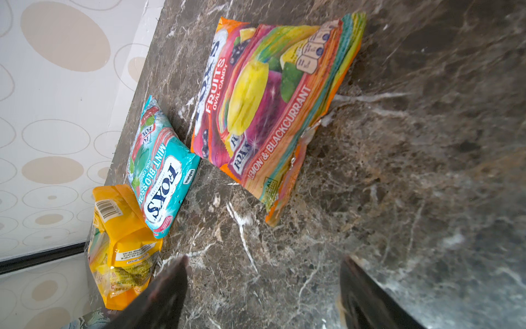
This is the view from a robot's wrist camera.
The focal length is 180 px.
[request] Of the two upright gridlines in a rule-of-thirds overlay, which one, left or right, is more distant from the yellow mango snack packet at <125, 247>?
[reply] right
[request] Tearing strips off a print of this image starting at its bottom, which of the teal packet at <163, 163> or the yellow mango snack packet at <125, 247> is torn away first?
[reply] the yellow mango snack packet
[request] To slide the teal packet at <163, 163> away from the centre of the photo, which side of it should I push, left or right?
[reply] right
